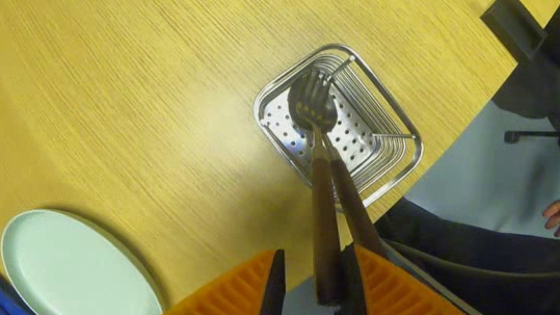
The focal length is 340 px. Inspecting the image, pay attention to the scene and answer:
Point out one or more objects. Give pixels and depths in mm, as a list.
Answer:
- pale green plate [73, 273]: 284 mm
- round light-wood table [187, 5]: 284 mm

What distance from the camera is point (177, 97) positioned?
0.289 meters

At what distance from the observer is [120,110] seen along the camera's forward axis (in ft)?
0.941

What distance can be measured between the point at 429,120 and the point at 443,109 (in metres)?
0.021

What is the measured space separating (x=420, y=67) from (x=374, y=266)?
9.99 inches

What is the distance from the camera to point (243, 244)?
300 millimetres

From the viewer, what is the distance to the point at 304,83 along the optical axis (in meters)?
0.278

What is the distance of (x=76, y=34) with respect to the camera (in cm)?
27.8

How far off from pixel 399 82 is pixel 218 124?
0.176m

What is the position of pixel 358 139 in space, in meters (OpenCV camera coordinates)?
(0.071, -0.018, 0.299)

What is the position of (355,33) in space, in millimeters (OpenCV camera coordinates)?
(71, -135, 295)

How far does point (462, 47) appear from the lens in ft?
0.985

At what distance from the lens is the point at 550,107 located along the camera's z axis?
0.926 m

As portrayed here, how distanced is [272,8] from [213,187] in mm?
198

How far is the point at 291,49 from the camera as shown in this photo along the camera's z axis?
293 millimetres
